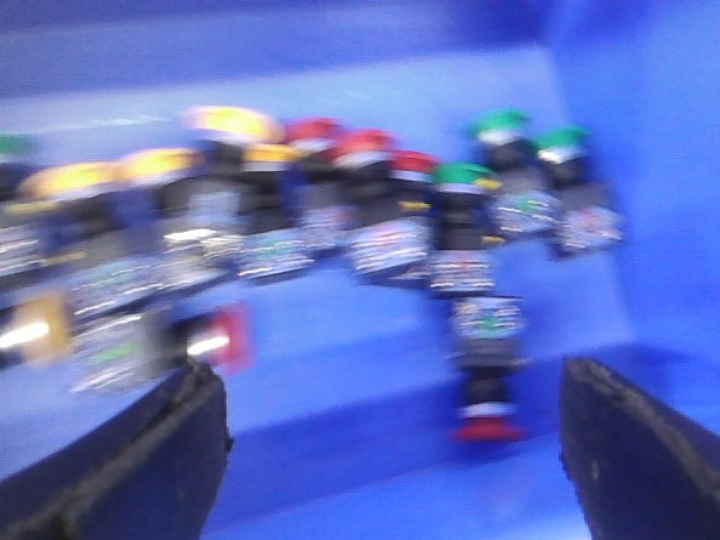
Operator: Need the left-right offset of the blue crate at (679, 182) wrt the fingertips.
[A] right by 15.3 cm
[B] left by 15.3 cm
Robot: A
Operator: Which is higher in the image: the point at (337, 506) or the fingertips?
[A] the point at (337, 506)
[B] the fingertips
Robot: B
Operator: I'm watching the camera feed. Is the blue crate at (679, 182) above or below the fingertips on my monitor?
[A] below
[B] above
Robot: B
